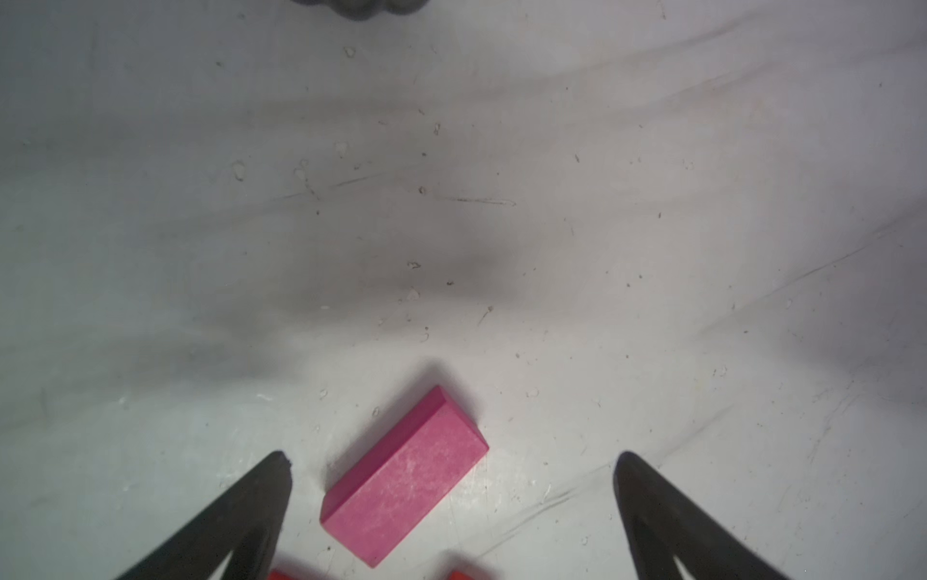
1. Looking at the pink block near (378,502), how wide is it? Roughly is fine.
~3 centimetres
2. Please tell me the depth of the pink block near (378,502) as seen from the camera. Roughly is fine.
~12 centimetres
